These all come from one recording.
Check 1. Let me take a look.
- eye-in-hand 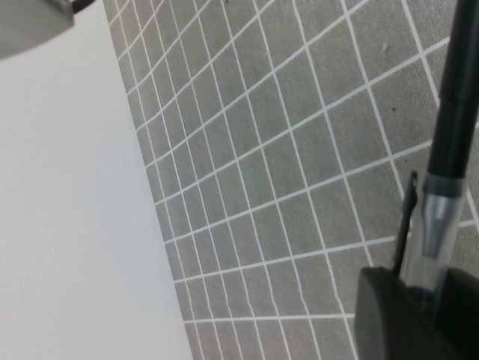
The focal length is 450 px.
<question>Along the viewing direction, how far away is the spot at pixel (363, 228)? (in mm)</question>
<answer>Around 341 mm.</answer>
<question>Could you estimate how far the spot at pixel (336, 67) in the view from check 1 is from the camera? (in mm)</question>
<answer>The spot at pixel (336, 67) in the view from check 1 sits about 342 mm away.</answer>
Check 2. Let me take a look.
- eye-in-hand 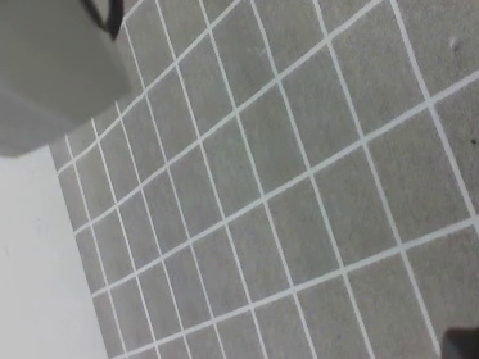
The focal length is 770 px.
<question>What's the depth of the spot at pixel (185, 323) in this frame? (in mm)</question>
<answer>Close to 516 mm.</answer>
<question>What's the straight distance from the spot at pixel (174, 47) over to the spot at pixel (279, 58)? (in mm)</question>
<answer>They're about 104 mm apart.</answer>
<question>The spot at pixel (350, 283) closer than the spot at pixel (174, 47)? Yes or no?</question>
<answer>yes</answer>
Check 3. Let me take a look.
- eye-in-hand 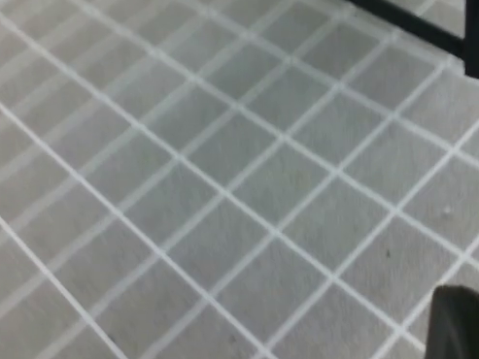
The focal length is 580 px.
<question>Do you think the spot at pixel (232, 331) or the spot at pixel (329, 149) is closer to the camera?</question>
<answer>Pretty sure it's the spot at pixel (232, 331).</answer>
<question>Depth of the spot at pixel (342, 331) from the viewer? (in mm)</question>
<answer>I'd say 234 mm.</answer>
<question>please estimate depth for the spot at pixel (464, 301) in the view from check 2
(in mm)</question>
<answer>It's roughly 328 mm from the lens.</answer>
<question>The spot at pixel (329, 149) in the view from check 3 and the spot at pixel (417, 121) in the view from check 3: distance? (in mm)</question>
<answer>That's roughly 45 mm.</answer>
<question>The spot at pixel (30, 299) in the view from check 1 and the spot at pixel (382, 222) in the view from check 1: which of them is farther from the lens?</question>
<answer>The spot at pixel (30, 299) in the view from check 1 is further away.</answer>
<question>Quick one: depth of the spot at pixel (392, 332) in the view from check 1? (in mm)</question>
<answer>Maybe 77 mm.</answer>
